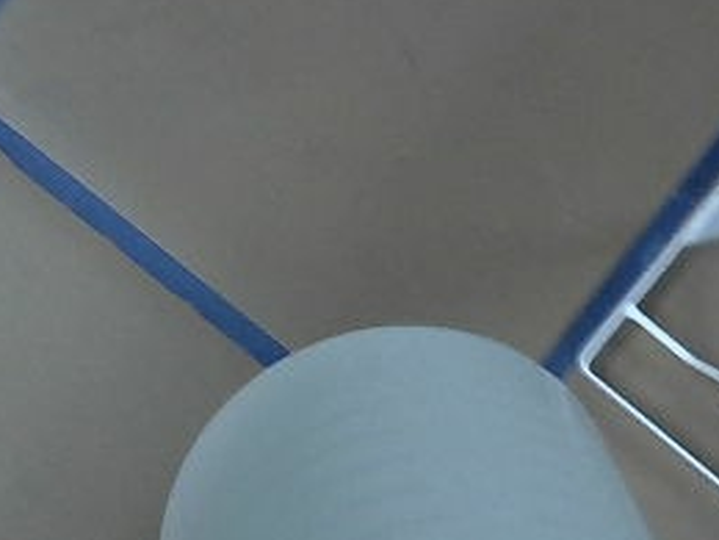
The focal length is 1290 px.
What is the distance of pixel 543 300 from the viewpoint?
0.458 meters

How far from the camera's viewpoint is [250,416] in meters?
0.179

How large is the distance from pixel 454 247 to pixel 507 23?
0.083 m

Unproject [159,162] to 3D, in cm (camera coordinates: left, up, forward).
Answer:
(7.2, 3.9, 46.4)

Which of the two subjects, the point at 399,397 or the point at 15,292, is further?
the point at 15,292

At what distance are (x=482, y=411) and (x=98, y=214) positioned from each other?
315 millimetres

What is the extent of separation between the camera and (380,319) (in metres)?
0.459

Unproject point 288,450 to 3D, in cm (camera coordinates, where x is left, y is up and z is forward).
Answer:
(0.9, -2.4, 17.0)

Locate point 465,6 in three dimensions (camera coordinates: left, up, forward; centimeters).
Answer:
(-3.8, 9.4, 46.3)

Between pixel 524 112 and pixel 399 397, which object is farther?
pixel 524 112

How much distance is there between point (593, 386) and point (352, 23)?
0.156 m

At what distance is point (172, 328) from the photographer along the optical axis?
0.461m

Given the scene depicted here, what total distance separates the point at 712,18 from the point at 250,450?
340 mm

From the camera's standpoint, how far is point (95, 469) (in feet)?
1.505

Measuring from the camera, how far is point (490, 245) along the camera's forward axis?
1.506ft

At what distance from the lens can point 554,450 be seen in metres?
0.168

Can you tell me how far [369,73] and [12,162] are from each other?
132 mm

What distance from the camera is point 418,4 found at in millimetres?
464

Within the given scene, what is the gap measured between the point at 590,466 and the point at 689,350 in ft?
0.979

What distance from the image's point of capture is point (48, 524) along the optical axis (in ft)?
1.504
